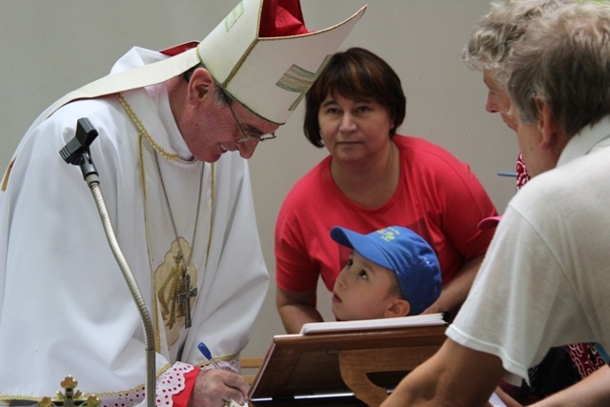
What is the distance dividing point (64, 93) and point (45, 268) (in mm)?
3964

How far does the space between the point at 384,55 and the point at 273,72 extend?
3.39 metres

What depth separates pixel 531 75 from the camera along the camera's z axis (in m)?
2.95

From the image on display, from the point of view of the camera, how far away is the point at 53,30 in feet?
27.6

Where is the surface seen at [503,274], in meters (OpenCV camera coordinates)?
(0.35, 0.12, 2.80)

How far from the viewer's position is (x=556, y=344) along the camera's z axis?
284 centimetres

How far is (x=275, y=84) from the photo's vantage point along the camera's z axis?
5.17 metres

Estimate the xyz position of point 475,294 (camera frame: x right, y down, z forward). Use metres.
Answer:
(0.30, 0.16, 2.86)

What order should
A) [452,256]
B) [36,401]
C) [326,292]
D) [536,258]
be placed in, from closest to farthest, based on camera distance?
[536,258], [36,401], [452,256], [326,292]

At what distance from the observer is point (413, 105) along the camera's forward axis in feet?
28.1

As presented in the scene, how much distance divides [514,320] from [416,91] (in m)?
5.83

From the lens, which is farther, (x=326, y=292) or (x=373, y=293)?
(x=326, y=292)

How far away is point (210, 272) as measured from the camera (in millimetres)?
5593

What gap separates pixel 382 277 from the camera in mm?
5044

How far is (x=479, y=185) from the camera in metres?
6.61

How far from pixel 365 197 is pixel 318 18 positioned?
79.6 inches

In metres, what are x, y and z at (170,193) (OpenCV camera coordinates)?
(-0.45, -0.04, 5.39)

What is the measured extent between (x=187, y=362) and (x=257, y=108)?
907 millimetres

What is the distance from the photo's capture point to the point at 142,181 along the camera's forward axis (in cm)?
518

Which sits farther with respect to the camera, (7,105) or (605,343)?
(7,105)

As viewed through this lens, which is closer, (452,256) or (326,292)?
(452,256)

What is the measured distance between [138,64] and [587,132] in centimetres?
285

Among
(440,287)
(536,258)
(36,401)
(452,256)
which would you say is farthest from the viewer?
(452,256)
